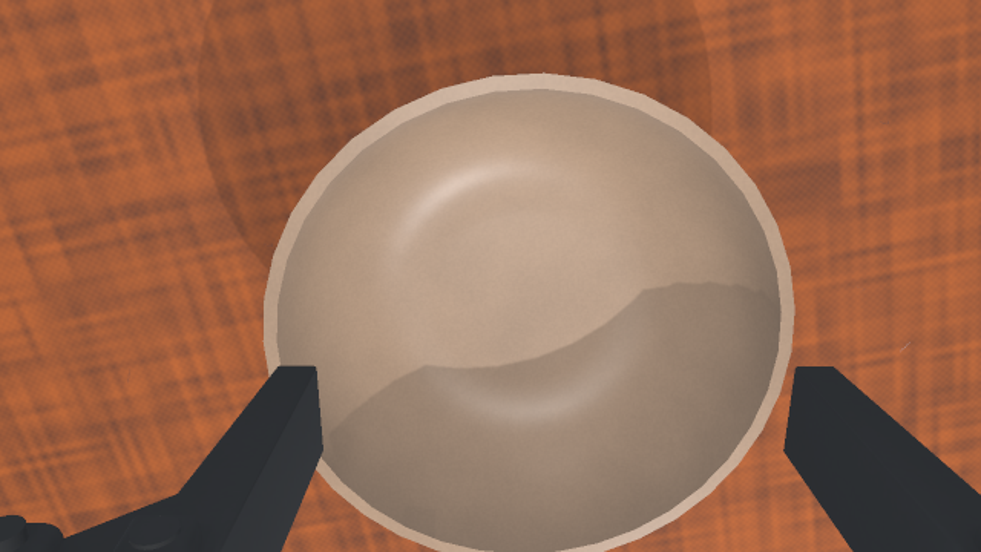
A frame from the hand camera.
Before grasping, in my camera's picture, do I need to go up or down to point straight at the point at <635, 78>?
up
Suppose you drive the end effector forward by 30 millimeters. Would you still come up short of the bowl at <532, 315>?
yes
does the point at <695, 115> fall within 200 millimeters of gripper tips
yes
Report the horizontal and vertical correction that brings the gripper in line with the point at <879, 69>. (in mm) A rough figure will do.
84 millimeters to the right, 48 millimeters up
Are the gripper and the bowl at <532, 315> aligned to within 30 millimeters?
yes
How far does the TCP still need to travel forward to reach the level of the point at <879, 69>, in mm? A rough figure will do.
around 84 millimeters
